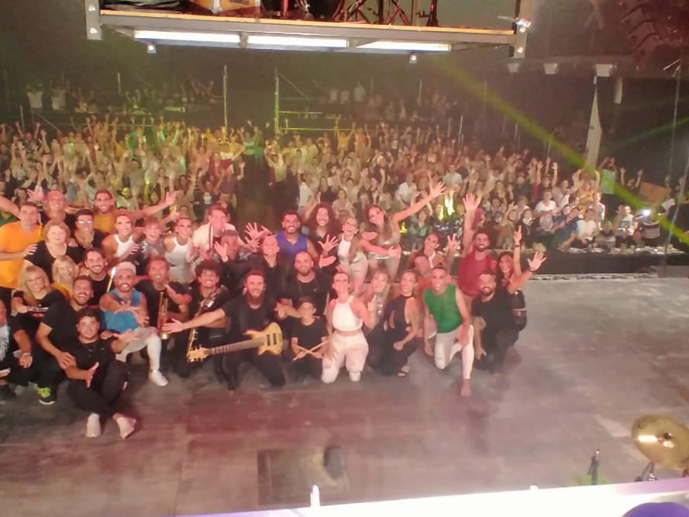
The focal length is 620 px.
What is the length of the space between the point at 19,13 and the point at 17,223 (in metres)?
3.10

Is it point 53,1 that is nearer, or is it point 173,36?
point 173,36

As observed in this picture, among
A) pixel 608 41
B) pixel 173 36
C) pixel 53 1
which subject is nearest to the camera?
pixel 173 36

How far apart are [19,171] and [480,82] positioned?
19.8ft

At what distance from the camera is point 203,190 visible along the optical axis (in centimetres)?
769

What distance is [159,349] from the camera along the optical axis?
538cm

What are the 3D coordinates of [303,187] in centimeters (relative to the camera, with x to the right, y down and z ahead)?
(-54, -93, 803)

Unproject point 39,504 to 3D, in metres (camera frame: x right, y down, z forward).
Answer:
(-2.01, 1.62, 3.91)

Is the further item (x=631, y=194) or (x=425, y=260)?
(x=631, y=194)

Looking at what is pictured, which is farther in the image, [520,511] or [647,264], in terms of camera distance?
[647,264]

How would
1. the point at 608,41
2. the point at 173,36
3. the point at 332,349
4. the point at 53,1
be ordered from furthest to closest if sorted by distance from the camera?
the point at 608,41, the point at 53,1, the point at 332,349, the point at 173,36

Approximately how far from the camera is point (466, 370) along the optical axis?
221 inches

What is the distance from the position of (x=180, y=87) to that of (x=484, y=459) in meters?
5.49

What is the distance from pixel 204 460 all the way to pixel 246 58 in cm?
502

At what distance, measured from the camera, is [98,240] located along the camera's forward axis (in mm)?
5534

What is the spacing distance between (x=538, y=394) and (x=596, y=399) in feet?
1.67

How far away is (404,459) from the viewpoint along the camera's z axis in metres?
4.67

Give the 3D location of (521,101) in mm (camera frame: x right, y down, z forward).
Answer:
(2383, -2118, 8576)

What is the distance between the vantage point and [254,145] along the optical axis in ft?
25.7

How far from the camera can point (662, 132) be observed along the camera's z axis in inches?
359

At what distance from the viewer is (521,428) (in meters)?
5.17

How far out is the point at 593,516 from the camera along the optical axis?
1.70 meters

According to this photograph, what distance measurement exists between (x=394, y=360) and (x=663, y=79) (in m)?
5.97
